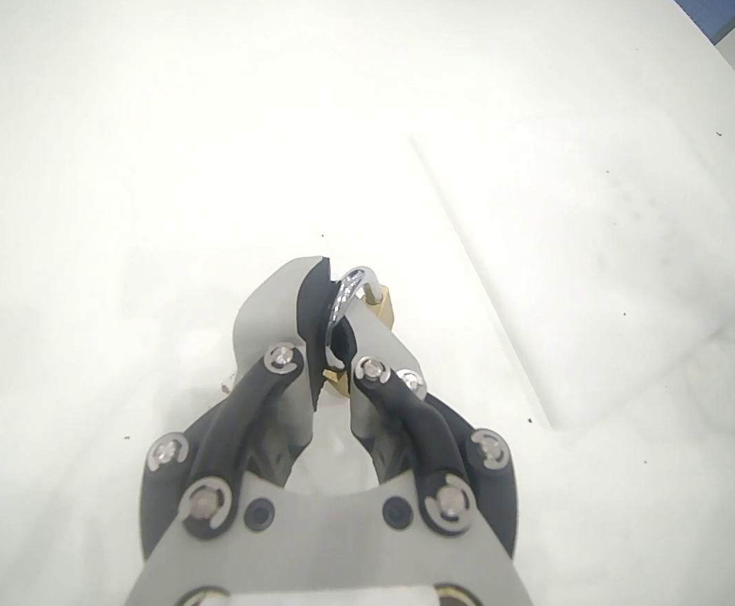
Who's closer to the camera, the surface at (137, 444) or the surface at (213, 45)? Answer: surface at (137, 444)
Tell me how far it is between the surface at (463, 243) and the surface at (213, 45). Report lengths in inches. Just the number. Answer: 7.8
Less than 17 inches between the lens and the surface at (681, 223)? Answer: Yes
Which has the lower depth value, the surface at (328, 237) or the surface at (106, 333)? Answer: surface at (106, 333)
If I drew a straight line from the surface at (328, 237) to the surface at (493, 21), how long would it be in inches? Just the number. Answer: 11.3
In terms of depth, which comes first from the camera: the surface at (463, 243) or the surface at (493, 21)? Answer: surface at (463, 243)
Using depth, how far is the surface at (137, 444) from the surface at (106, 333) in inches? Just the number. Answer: 1.8
